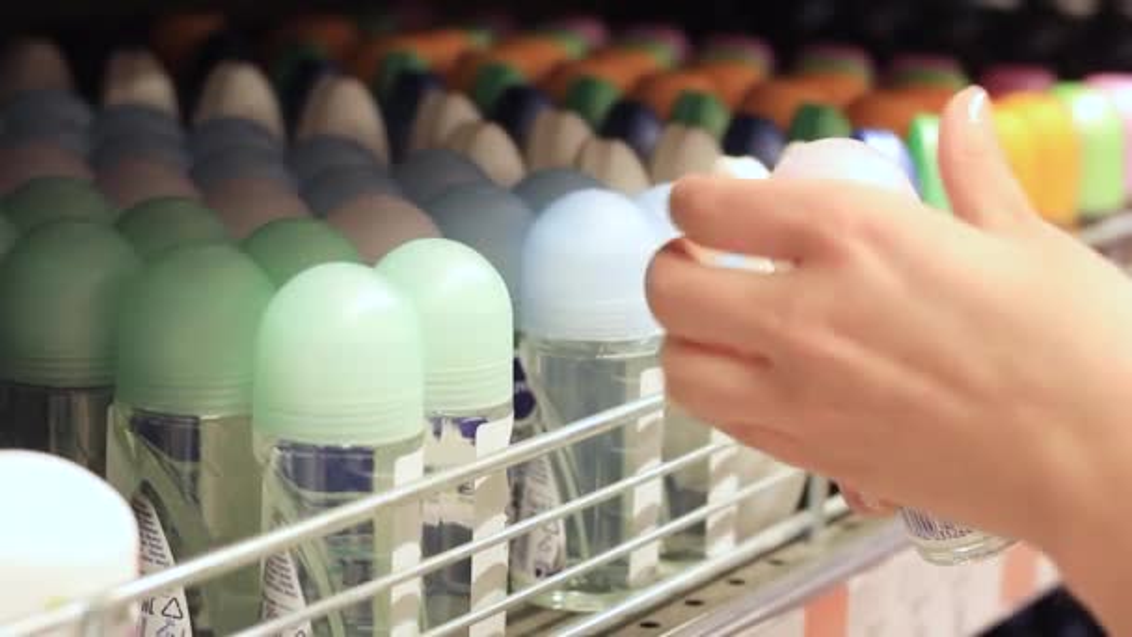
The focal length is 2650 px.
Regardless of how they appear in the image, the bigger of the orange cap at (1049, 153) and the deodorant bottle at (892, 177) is the deodorant bottle.
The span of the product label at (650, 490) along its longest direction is 5.8 cm.
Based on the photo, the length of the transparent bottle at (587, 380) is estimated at 10.9 cm.
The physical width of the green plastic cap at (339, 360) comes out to 4.1 cm.
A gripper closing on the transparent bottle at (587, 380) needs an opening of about 3.4 cm.
